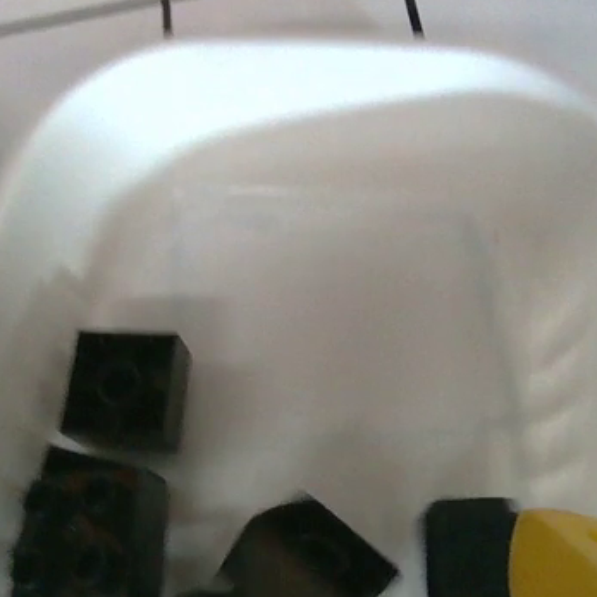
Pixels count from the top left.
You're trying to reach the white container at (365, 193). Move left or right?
right

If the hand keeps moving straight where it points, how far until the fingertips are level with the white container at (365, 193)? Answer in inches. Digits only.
6

